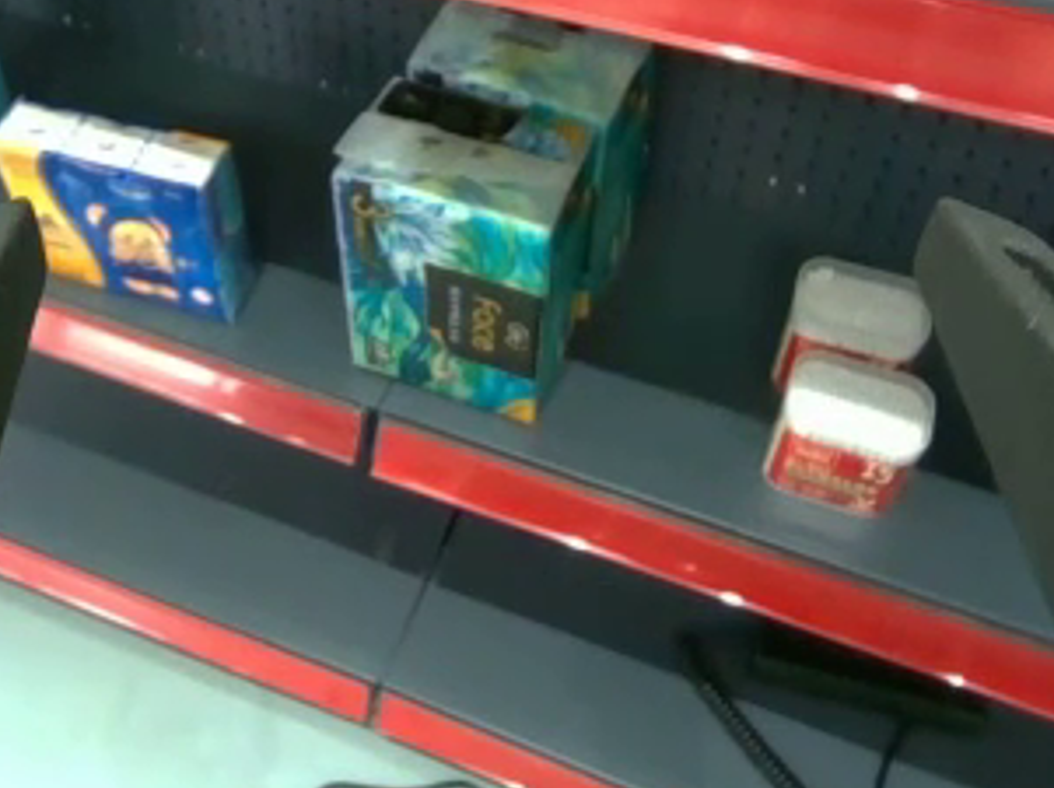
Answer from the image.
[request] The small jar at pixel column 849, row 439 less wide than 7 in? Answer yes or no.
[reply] yes
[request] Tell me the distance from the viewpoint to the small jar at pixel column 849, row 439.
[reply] roughly 65.8 cm
